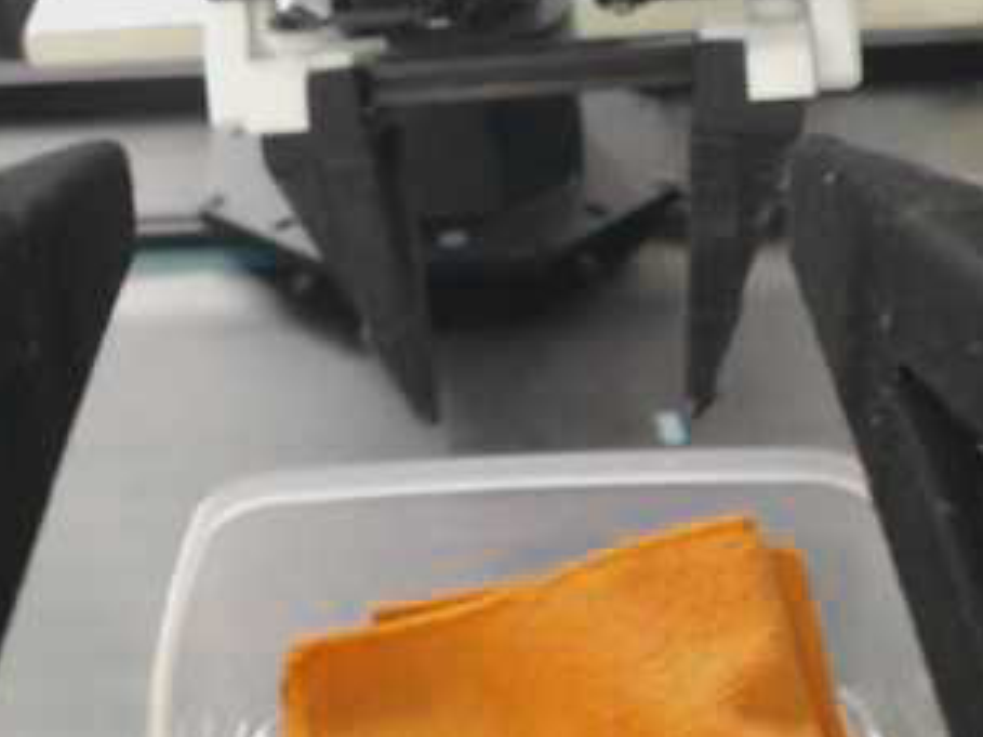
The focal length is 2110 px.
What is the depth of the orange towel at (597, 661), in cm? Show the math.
Physical span ≈ 12.8 cm
Opposite edges: (286, 670), (824, 656)
Span in the image = √((824 − 286)² + (670 − 656)²) = 538 px
Distance from the camera = focal length × physical span / span in the image = 2110 × 12.8 / 538 = 50.2 cm
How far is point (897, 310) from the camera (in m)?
0.14
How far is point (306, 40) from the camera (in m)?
0.48
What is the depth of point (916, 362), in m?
0.14
